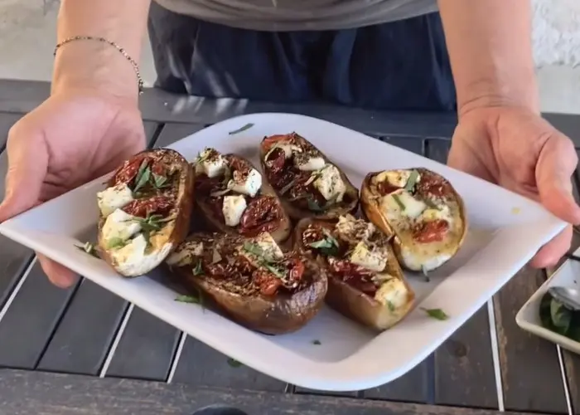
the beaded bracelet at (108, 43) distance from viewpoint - 42.5 inches
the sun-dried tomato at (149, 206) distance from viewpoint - 35.1 inches
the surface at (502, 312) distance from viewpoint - 37.5 inches
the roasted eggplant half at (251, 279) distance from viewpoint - 33.2 inches
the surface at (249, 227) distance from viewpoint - 35.4 inches
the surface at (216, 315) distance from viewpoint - 32.7 inches
